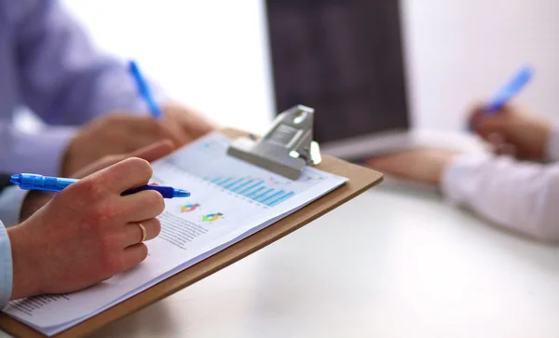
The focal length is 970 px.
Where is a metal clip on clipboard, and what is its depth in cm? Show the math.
Location: (282, 144)
Opposite edges: (229, 155), (311, 134)
Size in pixels = sqrt((311 - 229)^2 + (155 - 134)^2) = 85 px
Actual size ≈ 7.3 cm
Depth = focal length * actual size / size in pixels = 970 * 7.3 / 85 = 83.3 cm
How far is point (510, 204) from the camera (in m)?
0.993
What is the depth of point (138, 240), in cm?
73.2
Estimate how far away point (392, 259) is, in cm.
89.7
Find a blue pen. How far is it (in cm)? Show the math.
Location: (63, 183)
Opposite edges: (9, 180), (188, 193)
Size in pixels = sqrt((188 - 9)^2 + (193 - 180)^2) = 179 px
Actual size ≈ 13.6 cm
Depth = focal length * actual size / size in pixels = 970 * 13.6 / 179 = 73.7 cm
